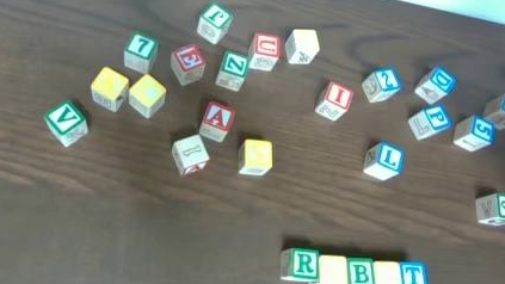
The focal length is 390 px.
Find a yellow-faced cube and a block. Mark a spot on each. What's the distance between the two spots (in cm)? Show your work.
Yellow-faced cube: at (147, 91), depth ≈ 41.6 cm
Block: at (383, 161), depth ≈ 44.0 cm
Offset in the image plane ≈ 27.6 cm
Depth offset = 44.0 - 41.6 = 2.4 cm
Total distance = sqrt(offset in the image plane^2 + depth offset^2) = sqrt(27.6^2 + 2.4^2) = 27.7 cm
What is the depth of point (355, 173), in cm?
46.4
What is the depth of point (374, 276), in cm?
39.8
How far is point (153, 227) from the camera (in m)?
0.41
